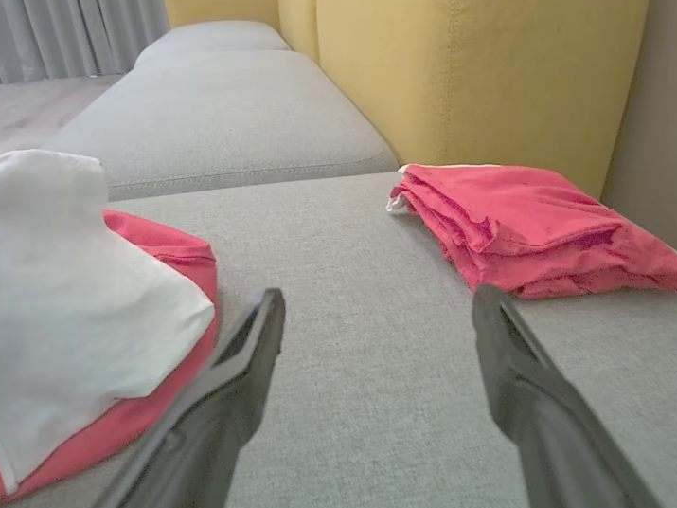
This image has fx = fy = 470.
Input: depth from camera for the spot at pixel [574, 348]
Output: 25.0 centimeters
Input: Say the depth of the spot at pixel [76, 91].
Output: 286.8 centimeters
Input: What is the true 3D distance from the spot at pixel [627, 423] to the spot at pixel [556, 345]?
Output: 5.3 centimeters
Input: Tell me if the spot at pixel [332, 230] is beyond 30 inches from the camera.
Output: No
